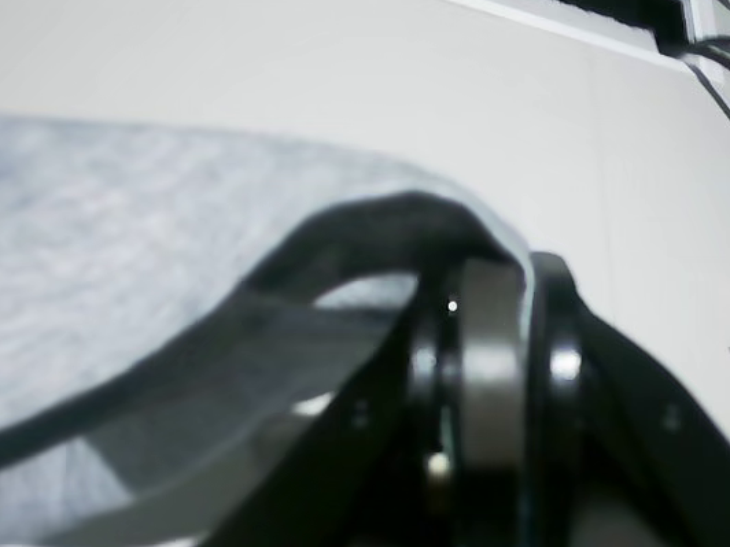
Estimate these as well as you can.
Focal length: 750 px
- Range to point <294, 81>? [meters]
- 0.415 meters
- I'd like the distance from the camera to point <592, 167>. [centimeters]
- 45.5 centimeters
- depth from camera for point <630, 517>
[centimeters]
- 7.3 centimeters
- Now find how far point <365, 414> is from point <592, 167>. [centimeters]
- 40.5 centimeters
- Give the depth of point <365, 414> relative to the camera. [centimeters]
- 8.5 centimeters
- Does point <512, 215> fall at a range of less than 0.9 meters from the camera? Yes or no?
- yes
